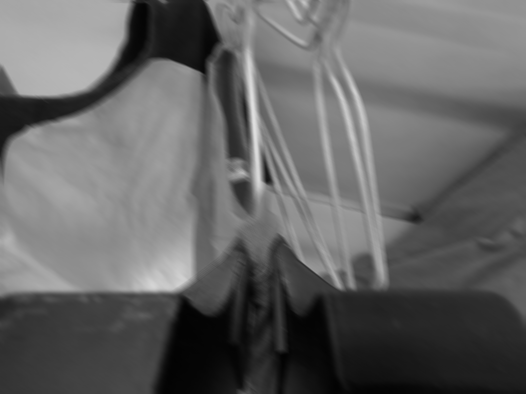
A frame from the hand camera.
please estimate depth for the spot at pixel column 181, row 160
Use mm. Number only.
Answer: 411
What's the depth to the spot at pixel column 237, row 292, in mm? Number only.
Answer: 84
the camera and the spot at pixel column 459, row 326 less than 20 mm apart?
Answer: no
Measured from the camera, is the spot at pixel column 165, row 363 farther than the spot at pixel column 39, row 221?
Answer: no
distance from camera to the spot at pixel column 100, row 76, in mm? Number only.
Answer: 470
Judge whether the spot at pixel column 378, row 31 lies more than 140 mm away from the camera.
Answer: yes
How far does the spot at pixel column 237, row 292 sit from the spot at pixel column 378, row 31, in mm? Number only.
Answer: 370
